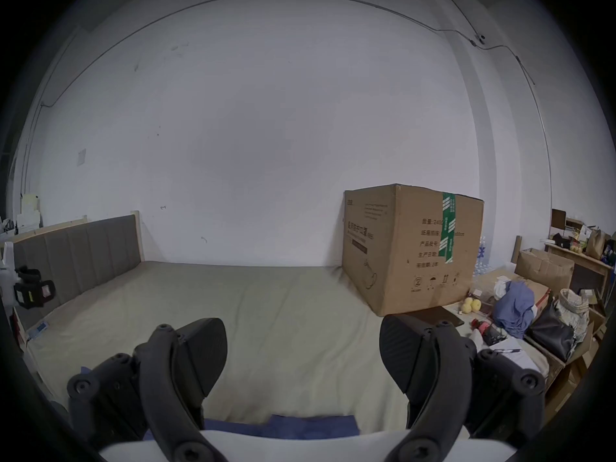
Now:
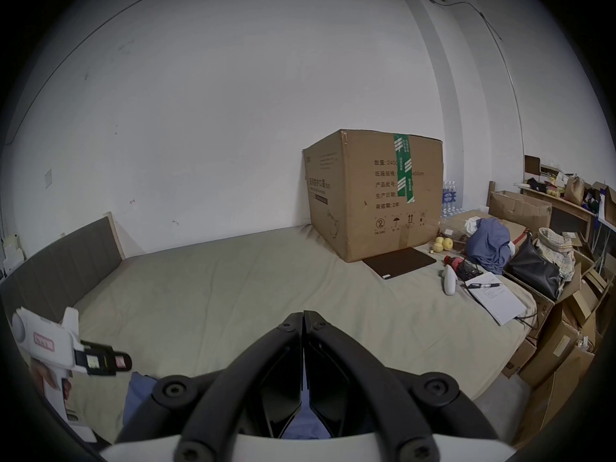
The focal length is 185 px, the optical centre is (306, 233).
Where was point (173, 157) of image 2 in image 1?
[213, 173]
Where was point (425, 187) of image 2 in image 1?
[463, 248]
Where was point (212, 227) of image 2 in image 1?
[241, 252]
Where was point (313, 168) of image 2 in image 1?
[354, 213]
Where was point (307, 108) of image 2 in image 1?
[354, 149]
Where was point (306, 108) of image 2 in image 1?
[353, 148]
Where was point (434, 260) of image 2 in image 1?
[462, 322]
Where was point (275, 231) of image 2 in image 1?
[305, 269]
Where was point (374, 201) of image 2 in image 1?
[416, 260]
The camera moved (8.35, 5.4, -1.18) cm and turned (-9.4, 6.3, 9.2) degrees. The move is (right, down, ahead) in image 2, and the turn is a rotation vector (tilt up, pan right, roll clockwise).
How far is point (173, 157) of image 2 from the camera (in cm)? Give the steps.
Match in image 1: (213, 173)
Lens distortion: too large to triangulate
Depth by eye ≈ 90.3 cm
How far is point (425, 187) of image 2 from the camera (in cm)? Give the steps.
Match in image 1: (463, 248)
Lens distortion: too large to triangulate
Depth by eye ≈ 68.0 cm
